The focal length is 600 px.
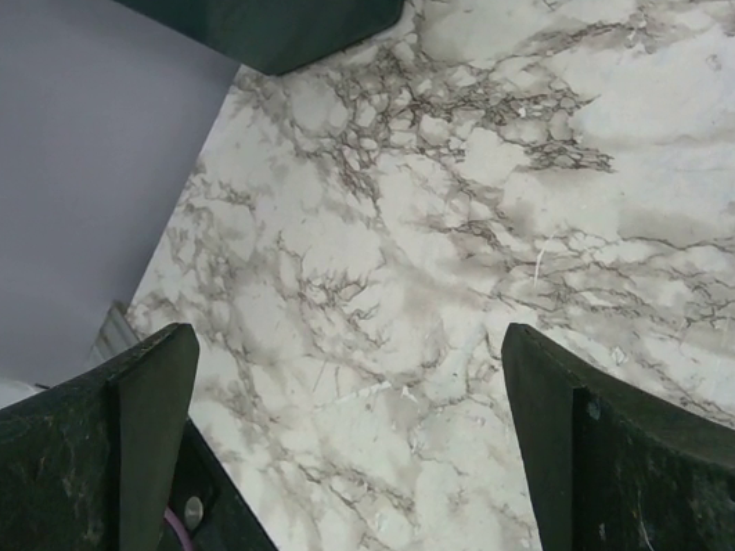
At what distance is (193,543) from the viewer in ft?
1.890

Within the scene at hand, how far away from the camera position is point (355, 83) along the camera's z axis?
1.930 feet

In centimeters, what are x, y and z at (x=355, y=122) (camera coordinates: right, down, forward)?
(-1.2, -14.7, 57.2)

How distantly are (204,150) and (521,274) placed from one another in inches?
20.40

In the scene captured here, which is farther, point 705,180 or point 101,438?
point 705,180

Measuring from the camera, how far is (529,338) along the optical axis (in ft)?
0.430

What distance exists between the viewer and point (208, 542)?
22.18 inches

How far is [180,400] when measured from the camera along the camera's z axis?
0.442 feet

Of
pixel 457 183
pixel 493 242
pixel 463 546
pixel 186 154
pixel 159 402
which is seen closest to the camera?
pixel 159 402

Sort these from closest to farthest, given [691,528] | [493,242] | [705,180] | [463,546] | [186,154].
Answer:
[691,528] → [705,180] → [463,546] → [493,242] → [186,154]

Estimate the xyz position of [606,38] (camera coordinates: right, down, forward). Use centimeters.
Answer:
(16.4, -16.3, 40.3)

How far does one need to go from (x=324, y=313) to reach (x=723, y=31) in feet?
1.178

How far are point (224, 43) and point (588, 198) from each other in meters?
0.423

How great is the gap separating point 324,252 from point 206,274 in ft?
0.662

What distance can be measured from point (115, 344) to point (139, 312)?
0.062 metres

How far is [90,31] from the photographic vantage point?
692mm

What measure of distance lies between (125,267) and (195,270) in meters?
0.177

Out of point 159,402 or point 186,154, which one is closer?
point 159,402

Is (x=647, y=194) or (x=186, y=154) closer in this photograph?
(x=647, y=194)

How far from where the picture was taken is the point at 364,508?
1.464ft

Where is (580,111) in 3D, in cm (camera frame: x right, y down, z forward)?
(14.5, -11.2, 40.2)

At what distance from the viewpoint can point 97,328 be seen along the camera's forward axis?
2.767ft

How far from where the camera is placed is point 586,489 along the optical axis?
95 millimetres
